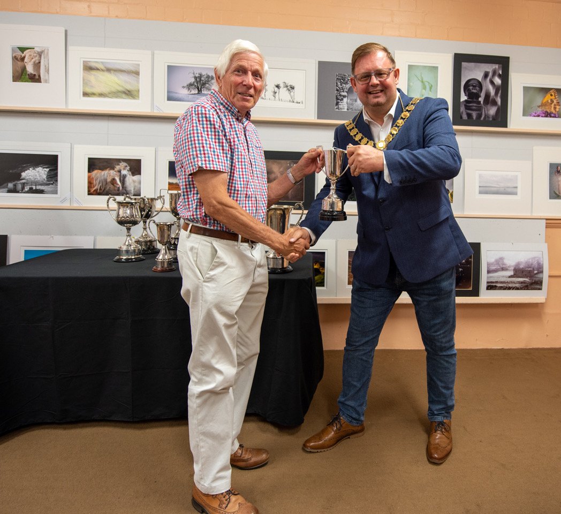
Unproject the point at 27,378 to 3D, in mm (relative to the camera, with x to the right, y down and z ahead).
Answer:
(-1376, 658, 2268)

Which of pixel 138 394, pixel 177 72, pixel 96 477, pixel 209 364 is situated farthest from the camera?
pixel 177 72

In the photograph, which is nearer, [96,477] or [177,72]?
[96,477]

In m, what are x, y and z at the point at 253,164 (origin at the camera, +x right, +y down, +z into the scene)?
(-0.11, -0.39, 1.75)

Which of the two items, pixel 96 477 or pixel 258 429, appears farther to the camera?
pixel 258 429

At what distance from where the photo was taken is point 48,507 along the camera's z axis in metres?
1.77

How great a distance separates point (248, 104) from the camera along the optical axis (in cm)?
169

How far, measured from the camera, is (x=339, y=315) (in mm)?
3699

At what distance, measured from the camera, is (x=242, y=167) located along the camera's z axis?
168cm

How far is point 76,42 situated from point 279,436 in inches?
128

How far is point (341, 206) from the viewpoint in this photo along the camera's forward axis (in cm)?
208

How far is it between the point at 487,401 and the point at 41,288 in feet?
9.25

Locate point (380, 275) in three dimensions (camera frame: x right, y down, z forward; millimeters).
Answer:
(509, 94, 2117)

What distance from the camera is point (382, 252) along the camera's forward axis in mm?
2082

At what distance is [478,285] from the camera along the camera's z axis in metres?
3.71

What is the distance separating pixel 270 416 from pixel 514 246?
269cm

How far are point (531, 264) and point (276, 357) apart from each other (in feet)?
8.78

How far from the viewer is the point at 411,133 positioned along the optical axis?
1.98 meters

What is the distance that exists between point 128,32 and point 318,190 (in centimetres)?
195

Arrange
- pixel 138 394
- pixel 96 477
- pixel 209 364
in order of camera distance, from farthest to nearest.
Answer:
pixel 138 394, pixel 96 477, pixel 209 364

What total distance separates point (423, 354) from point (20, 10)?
429cm

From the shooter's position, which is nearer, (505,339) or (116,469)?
(116,469)

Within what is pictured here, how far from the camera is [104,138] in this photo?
3371 mm
